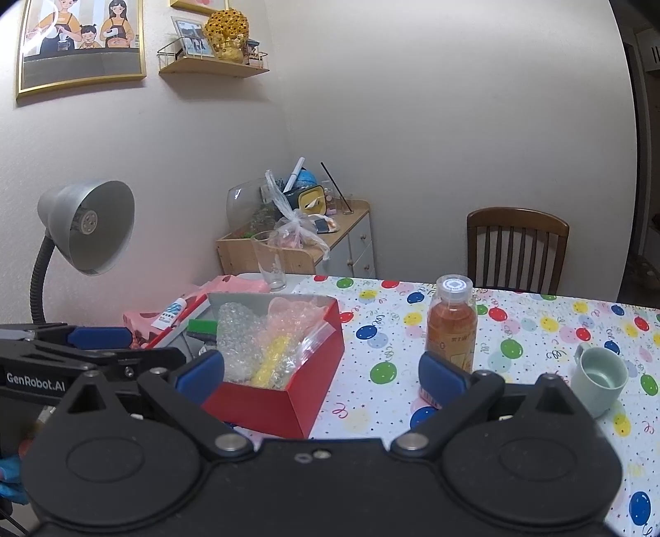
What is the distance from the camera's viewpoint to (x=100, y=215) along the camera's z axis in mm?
362

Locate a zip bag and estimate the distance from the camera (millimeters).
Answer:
[318, 343], 395 millimeters

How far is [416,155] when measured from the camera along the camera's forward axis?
116.7 cm

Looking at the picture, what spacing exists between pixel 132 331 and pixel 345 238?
0.750 metres

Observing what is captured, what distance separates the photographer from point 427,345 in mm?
367

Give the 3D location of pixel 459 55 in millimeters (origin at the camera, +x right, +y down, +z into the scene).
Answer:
(540, -895, 883)

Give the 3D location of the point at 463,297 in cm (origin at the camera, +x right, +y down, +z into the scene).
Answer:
(15.9, 1.8, 32.4)

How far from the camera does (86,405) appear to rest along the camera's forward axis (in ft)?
0.213

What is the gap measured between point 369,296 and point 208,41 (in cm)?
93.4

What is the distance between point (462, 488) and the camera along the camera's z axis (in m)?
0.040

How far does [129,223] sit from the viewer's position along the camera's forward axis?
0.410m

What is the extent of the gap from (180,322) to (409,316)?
0.450 metres

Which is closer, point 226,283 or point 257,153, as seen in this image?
point 226,283

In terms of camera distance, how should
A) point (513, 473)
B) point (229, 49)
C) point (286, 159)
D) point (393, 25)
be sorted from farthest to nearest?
1. point (286, 159)
2. point (393, 25)
3. point (229, 49)
4. point (513, 473)

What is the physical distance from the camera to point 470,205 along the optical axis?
1164mm

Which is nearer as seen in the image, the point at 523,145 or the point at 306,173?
the point at 523,145

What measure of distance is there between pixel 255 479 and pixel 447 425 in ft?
0.143

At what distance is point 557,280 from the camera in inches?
40.32
